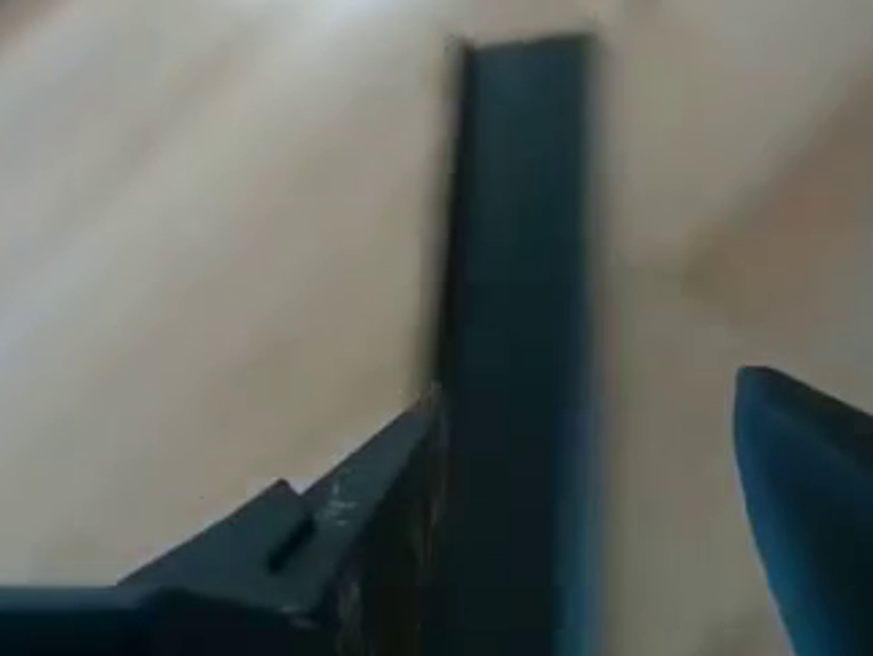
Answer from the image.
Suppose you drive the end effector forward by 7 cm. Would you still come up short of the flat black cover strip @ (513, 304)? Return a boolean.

True

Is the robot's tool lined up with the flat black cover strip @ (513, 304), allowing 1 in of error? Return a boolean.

False

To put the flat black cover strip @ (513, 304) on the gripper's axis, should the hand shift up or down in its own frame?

Down

